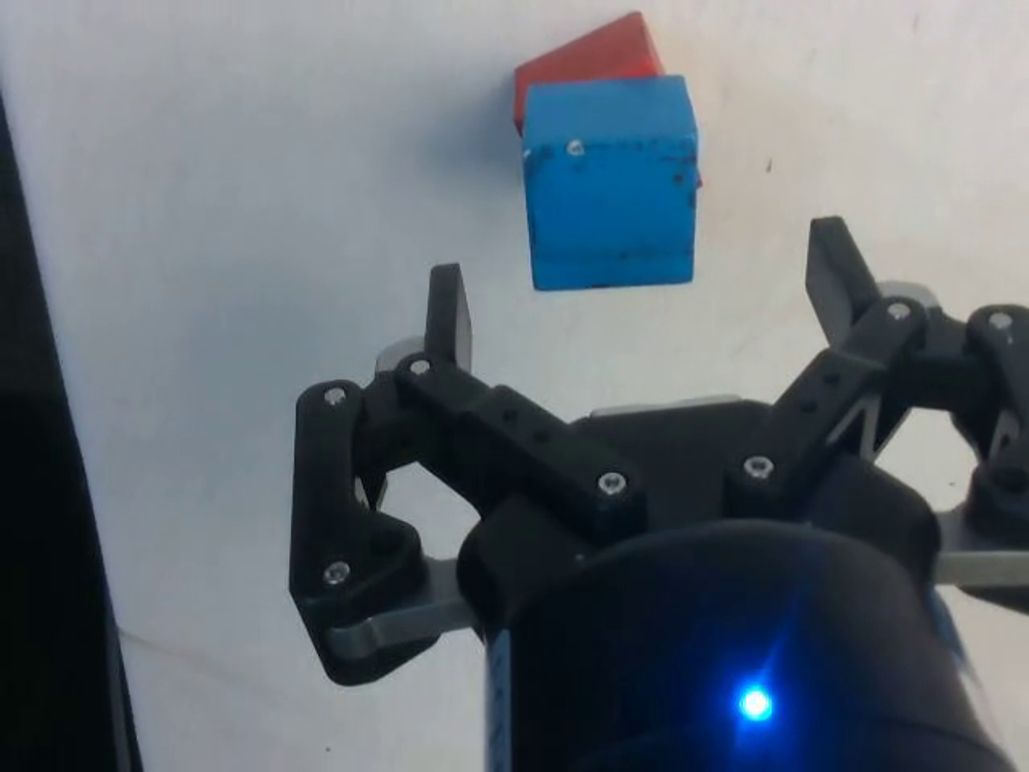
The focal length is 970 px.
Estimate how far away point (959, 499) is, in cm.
48.6
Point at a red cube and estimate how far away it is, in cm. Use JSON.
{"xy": [582, 65], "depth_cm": 33.0}
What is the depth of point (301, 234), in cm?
40.4
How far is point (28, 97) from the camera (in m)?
0.371
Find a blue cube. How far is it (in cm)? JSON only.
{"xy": [611, 180], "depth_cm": 27.8}
